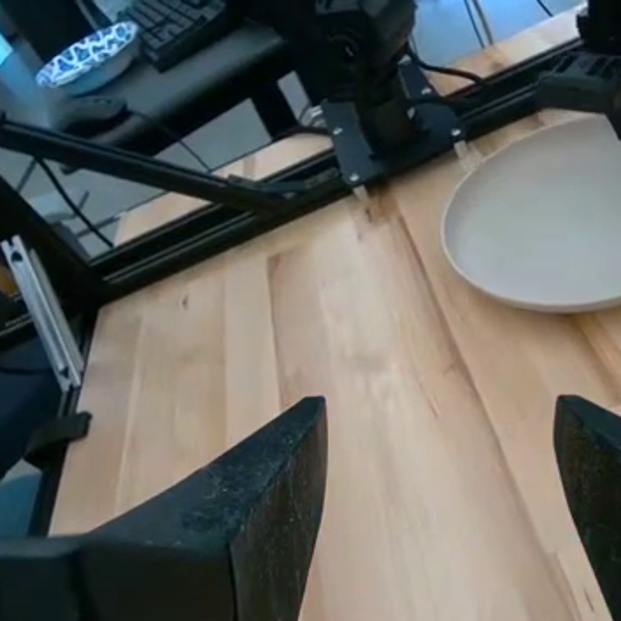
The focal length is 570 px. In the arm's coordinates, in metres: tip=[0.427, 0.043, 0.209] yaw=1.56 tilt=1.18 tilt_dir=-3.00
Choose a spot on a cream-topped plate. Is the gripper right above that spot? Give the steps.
Cream-topped plate: at (586, 213)
Going straight down, the gripper lands: below the image
Offset right in the image ~ 0.076 m
Offset up in the image ~ 0.310 m
Image right, in the arm's axes = (cos(yaw), sin(yaw)) = (cos(1.56), sin(1.56)) = (0.011, 1.000)
Image up, in the arm's axes = (-sin(yaw), cos(yaw)) = (-1.000, 0.011)
Move = offset right * image right + offset up * image up = 0.076 * (0.011, 1.000) + 0.310 * (-1.000, 0.011) = (-0.309, 0.079) m
Target = tip + move = (0.427, 0.043) + (-0.309, 0.079) = (0.118, 0.122) m
Length of the move = sqrt((-0.309)**2 + 0.079**2) = 0.319 m
Lined up (within 0.02 m)? 0.319 >= 0.02, so no
